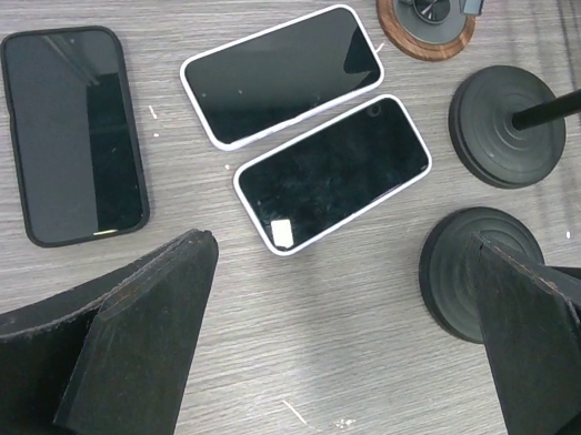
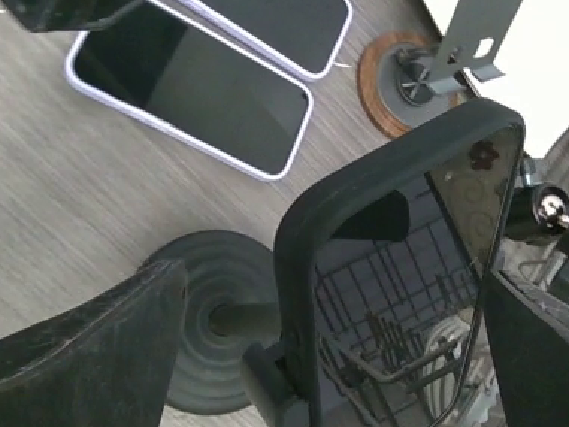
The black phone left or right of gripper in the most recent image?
right
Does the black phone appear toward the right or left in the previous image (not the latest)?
left
